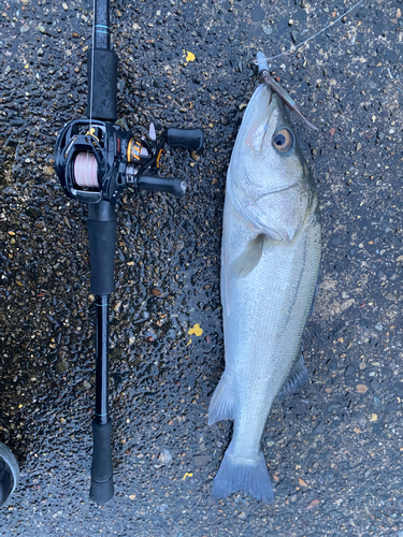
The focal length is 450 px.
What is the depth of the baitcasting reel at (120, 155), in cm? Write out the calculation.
Opposite edges: (56, 138), (201, 150)
Physical size ≈ 10.0 cm
Apparent size = √((201 - 56)² + (150 - 138)²) = 145 px
Distance from the camera = focal length · physical size / apparent size = 450 · 10.0 / 145 = 31.0 cm
